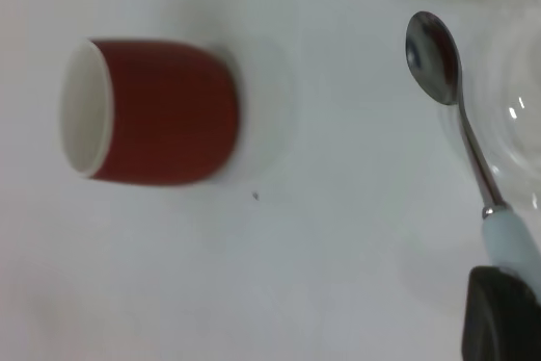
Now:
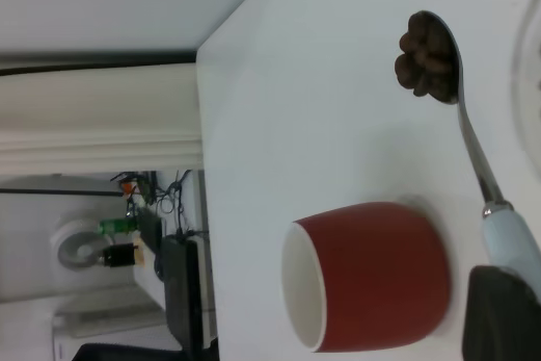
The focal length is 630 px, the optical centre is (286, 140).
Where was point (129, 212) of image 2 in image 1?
out of view
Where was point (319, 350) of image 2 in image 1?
[93, 176]
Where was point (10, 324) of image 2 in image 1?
out of view
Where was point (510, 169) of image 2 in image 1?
[312, 10]
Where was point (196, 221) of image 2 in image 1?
out of view
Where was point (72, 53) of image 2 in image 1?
out of view
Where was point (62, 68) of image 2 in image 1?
out of view
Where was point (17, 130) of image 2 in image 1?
out of view
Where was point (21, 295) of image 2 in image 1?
out of view
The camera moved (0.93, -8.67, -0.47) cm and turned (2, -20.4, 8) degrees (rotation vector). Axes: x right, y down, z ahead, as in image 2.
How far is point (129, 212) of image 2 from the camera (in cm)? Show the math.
Match in image 1: out of view, so can't triangulate
Estimated depth: about 250.9 cm
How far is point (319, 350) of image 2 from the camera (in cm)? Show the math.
Match in image 1: (93, 176)
Lens distortion: small
Without the rotation = (93, 176) rotated by (-2, 20.4, -8) degrees = (330, 206)
Disparity in y = 206 - 350 = -144 px
Pixels from centre = 206 - 140 = 66 px
Depth = (focal length * move down - pixels from centre * move ahead) / disparity = (630 * (-8.67) - 66 * (-0.47)) / (-144) = (-5462.1 - (-31.02)) / (-144) = -5431.08 / (-144) = 37.7 cm
